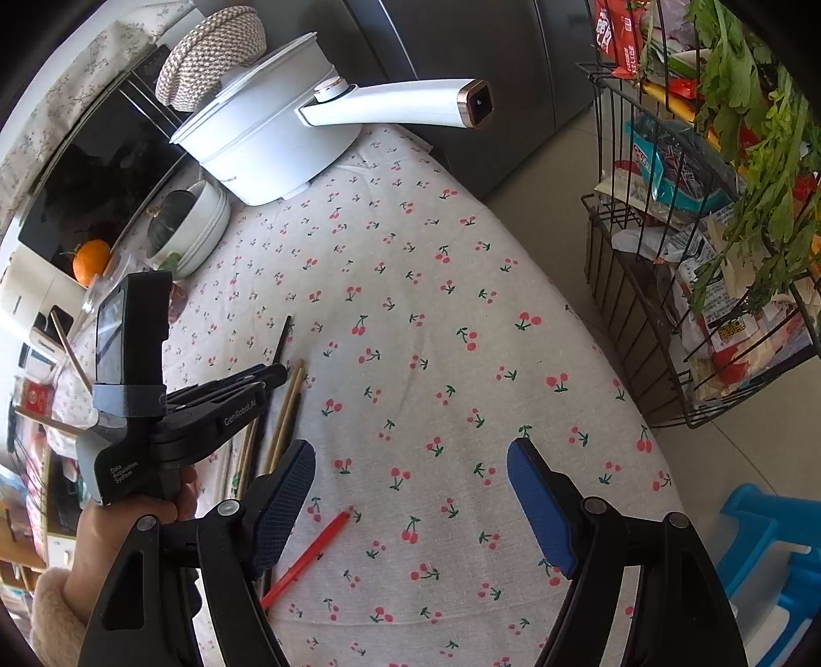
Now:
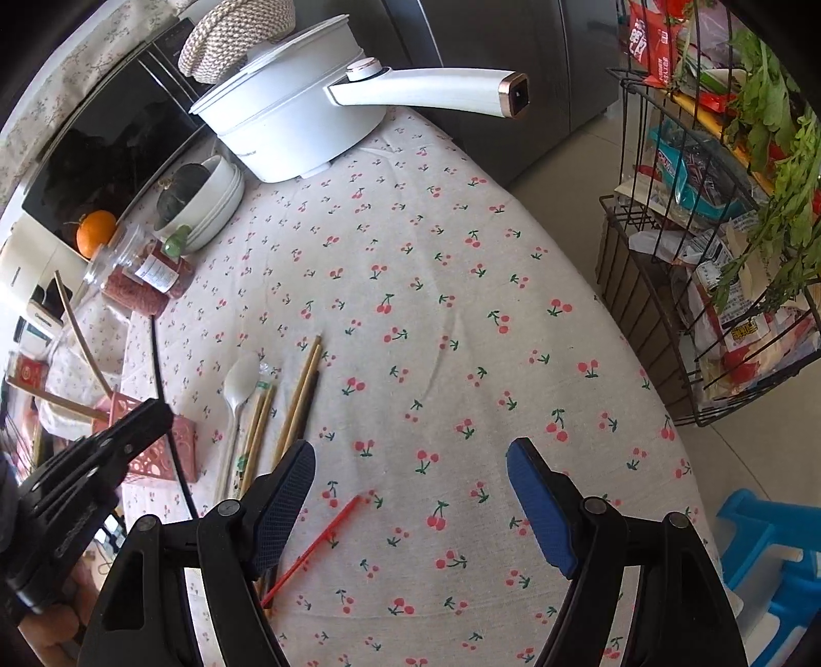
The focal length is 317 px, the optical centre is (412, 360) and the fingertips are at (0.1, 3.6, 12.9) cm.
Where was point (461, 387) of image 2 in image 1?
[430, 406]
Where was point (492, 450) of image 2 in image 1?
[460, 467]
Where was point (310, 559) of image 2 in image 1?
[300, 570]
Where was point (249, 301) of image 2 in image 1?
[237, 326]
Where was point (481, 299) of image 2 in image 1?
[450, 317]
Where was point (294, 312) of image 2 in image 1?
[277, 335]
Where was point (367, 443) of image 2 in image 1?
[345, 461]
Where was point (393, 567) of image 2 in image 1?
[372, 577]
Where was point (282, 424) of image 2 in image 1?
[269, 445]
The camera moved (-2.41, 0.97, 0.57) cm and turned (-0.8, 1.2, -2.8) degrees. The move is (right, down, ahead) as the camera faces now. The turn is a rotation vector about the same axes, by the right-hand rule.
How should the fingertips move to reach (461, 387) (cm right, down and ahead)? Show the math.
Same point in image 1: (430, 406)
Lens distortion: small
Without the rotation = (430, 406) rotated by (0.8, -1.2, 2.8) degrees = (421, 402)
Disparity in x = 421 − 461 = -40 px
Pixels from centre = 421 − 412 = 9 px
Depth = (focal length × move right − pixels from centre × move ahead) / disparity = (317 × (-2.41) − 9 × 0.57) / (-40) = (-763.97 − 5.13) / (-40) = -769.1 / (-40) = 19.2 cm
Right of the camera = (x − centre x) × depth / focal length = (461 − 412) × 19.2 / 317 = 3.0 cm
Down from the camera = (y − centre y) × depth / focal length = (387 − 360) × 19.2 / 317 = 1.6 cm
Offset = (right, down, depth) − fingertips = (3.0, 1.6, 19.2) − (0.1, 3.6, 12.9) = (2.9, -2.0, 6.3) cm
Is that point where the fingertips would close? no
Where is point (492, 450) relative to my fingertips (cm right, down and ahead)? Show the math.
Same point in image 1: (460, 467)
Lens distortion: small
Without the rotation = (460, 467) rotated by (0.8, -1.2, 2.8) degrees = (448, 464)
Disparity in x = 448 − 492 = -44 px
Pixels from centre = 448 − 412 = 36 px
Depth = (focal length × move right − pixels from centre × move ahead) / disparity = (317 × (-2.41) − 36 × 0.57) / (-44) = (-763.97 − 20.52) / (-44) = -784.49 / (-44) = 17.8 cm
Right of the camera ≈ 4.7 cm
Down from the camera ≈ 5.3 cm
Offset = (right, down, depth) − fingertips = (4.7, 5.3, 17.8) − (0.1, 3.6, 12.9) = (4.6, 1.7, 4.9) cm
Is that point where the fingertips would close? no
